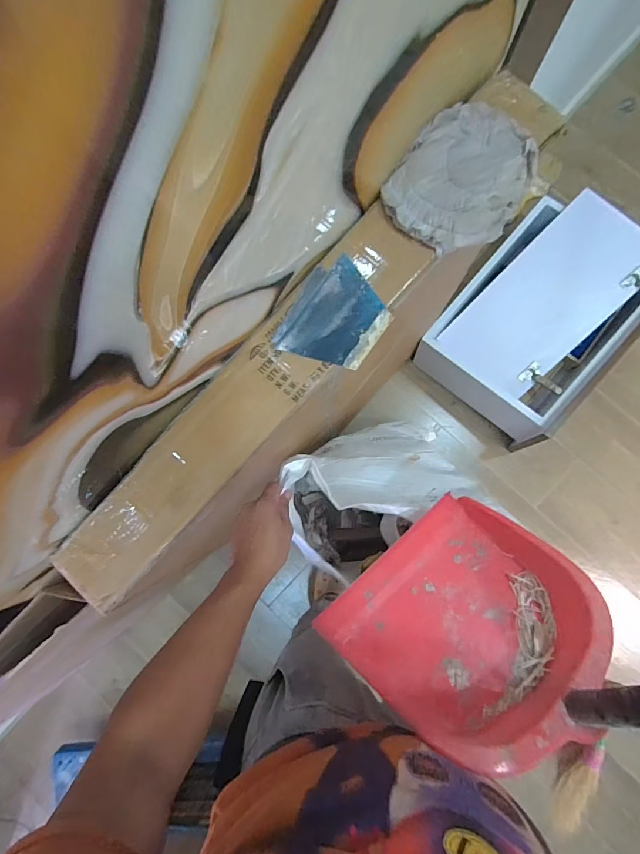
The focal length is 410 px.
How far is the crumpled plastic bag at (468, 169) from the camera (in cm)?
50.3
